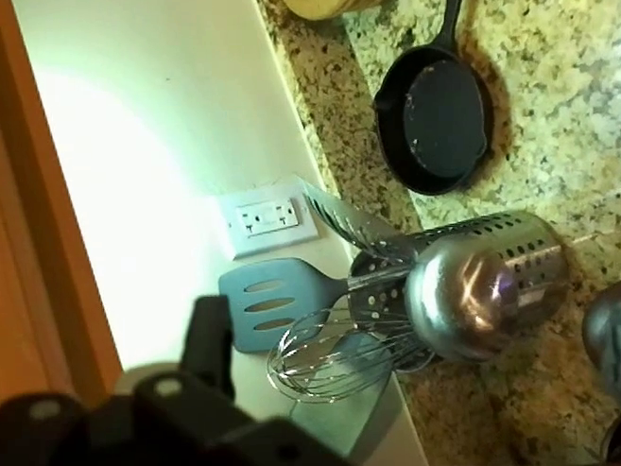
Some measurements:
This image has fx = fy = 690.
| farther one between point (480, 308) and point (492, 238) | Point (492, 238) |
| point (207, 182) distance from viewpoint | 72.4 cm |
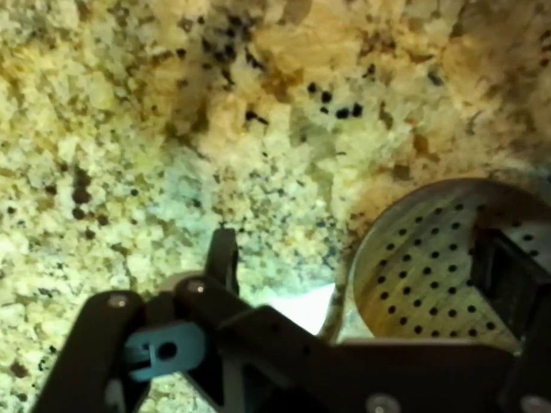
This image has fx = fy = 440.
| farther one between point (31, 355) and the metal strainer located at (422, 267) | Point (31, 355) |
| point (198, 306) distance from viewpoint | 10.6 cm |
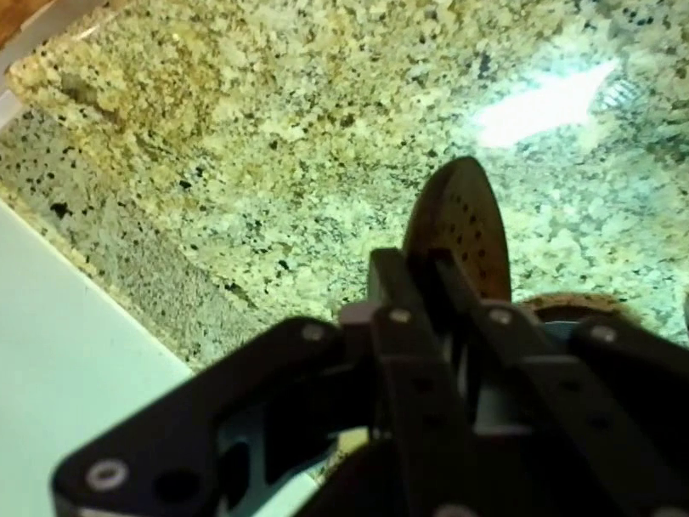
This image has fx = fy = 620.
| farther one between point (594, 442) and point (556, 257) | Point (556, 257) |
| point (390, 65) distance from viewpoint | 50.5 cm |
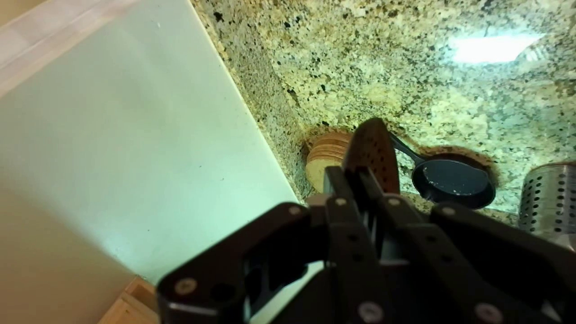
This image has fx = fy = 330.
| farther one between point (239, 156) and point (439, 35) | Point (239, 156) |
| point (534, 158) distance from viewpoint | 56.5 cm |
